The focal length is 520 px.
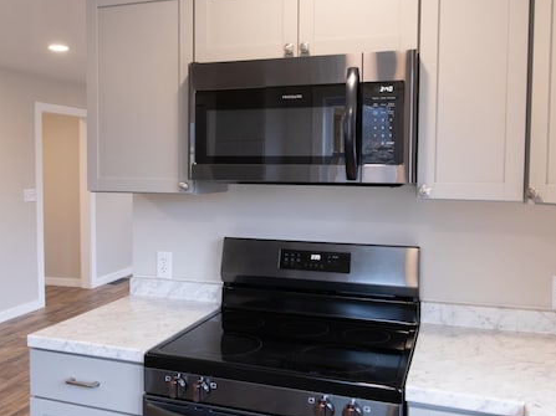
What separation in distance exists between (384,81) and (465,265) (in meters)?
0.76

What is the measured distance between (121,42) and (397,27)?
1.00 metres

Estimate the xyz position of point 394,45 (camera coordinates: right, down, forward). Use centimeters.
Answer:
(36, -51, 161)

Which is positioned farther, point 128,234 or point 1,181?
point 128,234

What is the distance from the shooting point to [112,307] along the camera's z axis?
2.03 m

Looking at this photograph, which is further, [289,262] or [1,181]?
[1,181]

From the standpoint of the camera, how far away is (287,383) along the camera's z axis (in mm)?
1393

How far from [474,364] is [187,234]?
122 cm

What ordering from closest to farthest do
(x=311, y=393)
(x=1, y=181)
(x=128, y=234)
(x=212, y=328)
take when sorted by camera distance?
(x=311, y=393) < (x=212, y=328) < (x=1, y=181) < (x=128, y=234)

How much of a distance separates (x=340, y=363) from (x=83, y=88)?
5.03 m

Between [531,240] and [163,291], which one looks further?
[163,291]

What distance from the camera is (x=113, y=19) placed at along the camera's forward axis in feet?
6.23

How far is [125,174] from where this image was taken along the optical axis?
1.93 metres

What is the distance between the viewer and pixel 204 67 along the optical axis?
68.2 inches

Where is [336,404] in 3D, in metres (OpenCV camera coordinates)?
(0.15, 0.51, 1.36)

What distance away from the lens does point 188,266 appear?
220 centimetres

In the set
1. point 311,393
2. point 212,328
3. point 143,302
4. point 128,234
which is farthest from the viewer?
point 128,234

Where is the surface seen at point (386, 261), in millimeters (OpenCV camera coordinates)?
(384, 189, 1861)

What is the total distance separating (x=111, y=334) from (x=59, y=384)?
220mm

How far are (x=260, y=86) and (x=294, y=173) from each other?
12.1 inches

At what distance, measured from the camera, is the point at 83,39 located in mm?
3550

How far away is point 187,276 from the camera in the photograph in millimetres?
2203

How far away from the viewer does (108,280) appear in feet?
20.4
